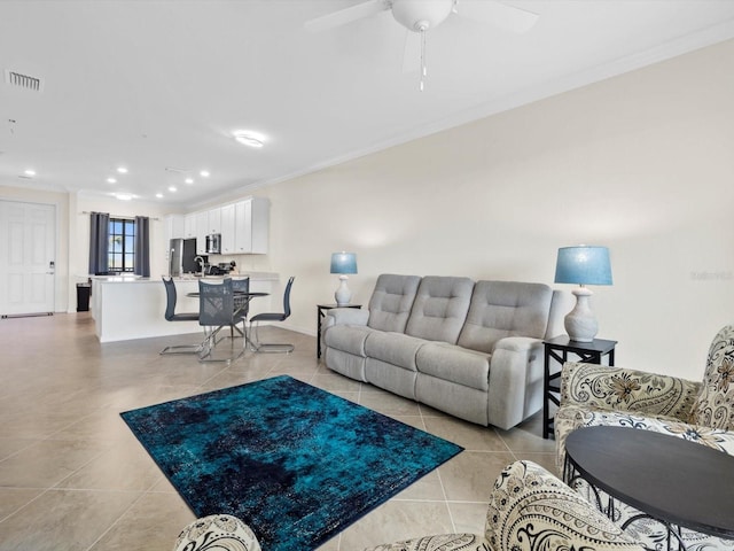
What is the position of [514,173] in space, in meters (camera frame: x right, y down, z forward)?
(1.36, -0.94, 3.26)

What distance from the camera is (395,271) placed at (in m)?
4.34

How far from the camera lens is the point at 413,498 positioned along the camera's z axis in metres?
1.74

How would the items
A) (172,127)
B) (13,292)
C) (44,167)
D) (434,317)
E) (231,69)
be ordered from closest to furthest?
(231,69) → (434,317) → (172,127) → (44,167) → (13,292)

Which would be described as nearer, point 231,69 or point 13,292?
point 231,69

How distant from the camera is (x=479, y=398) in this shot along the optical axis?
8.11 ft

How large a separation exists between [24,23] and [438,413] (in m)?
3.95

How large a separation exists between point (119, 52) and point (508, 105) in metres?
3.22

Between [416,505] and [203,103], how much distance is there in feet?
12.4

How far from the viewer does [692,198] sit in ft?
7.82

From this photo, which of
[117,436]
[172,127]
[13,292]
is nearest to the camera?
[117,436]

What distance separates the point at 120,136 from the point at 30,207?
4810 mm

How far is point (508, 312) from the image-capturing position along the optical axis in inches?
116

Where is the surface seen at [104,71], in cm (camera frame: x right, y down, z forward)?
(-214, -166, 288)

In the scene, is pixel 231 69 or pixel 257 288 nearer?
pixel 231 69

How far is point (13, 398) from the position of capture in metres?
2.89

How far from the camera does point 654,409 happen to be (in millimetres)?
1649

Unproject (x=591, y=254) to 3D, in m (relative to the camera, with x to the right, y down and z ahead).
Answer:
(1.48, -0.14, 2.32)

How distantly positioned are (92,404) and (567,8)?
14.4 ft

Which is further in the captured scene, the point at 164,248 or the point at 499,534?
the point at 164,248

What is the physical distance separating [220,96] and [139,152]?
250 cm

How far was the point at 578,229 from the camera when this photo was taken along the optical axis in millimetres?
2879

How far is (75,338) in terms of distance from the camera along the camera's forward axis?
5172 millimetres
